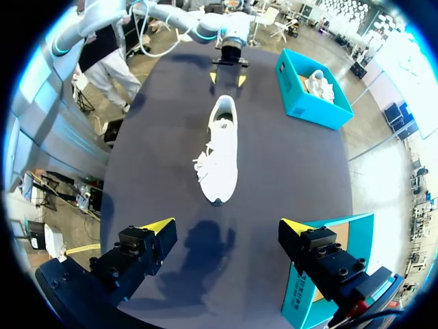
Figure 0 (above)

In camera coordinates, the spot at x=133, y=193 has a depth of 37 cm.
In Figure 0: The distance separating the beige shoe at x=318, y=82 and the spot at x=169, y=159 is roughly 73 cm.
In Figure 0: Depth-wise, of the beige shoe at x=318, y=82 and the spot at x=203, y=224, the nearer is the spot at x=203, y=224.
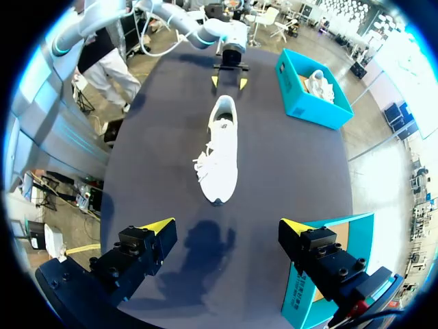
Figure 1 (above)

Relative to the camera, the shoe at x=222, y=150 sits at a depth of 35 cm.
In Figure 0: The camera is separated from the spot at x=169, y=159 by 41 cm.
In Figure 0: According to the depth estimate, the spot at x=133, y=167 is 39 cm from the camera.
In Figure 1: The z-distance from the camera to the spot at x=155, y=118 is 45 cm.
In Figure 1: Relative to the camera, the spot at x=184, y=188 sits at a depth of 39 cm.
